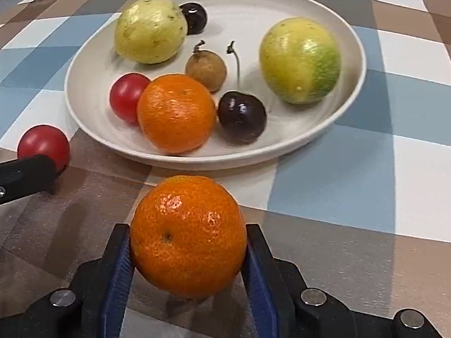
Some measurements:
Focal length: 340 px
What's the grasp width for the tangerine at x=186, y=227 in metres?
0.038 m

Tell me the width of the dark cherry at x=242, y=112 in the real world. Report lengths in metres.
0.025 m

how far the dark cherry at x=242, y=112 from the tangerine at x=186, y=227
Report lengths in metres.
0.082 m

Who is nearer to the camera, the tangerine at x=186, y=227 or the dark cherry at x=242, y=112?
the tangerine

